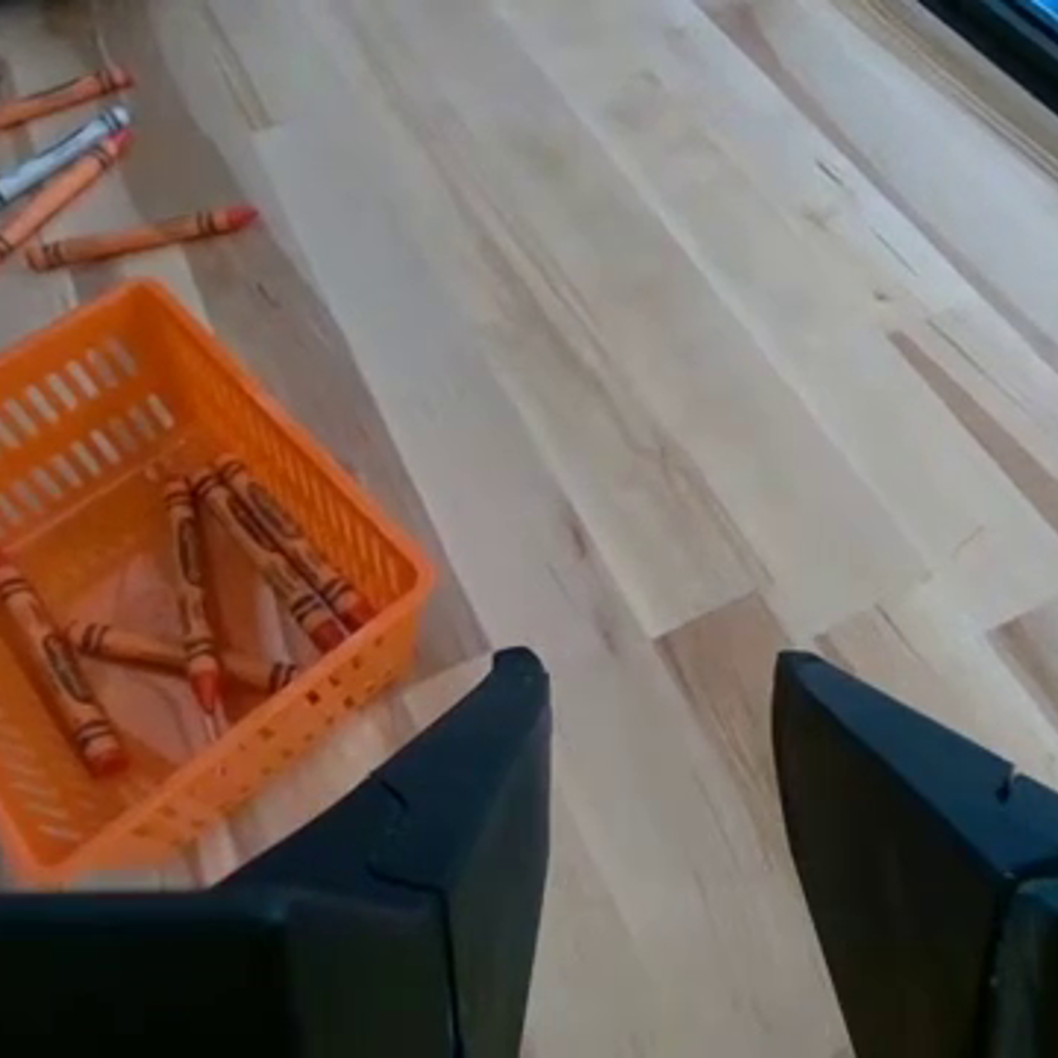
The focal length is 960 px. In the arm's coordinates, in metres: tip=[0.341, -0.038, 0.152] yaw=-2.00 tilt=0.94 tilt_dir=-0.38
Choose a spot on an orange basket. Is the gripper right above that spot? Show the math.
Orange basket: pixel (113, 574)
Going straight down, the gripper lands at: (661, 944)
Error right in the picture ≈ -0.171 m
Error up in the picture ≈ 0.107 m
Picture right, in the arm's axes = (cos(yaw), sin(yaw)) = (cos(-2.00), sin(-2.00)) = (-0.416, -0.909)
Picture up, in the arm's axes = (-sin(yaw), cos(yaw)) = (0.909, -0.416)
Move = error right · picture right + error up · picture up = -0.171 · (-0.416, -0.909) + 0.107 · (0.909, -0.416) = (0.168, 0.111) m
Target = tip + move = (0.341, -0.038) + (0.168, 0.111) = (0.509, 0.073) m
Length of the move = √(0.168² + 0.111²) = 0.201 m
Lined up (within 0.02 m)? 0.201 ≥ 0.02, so no
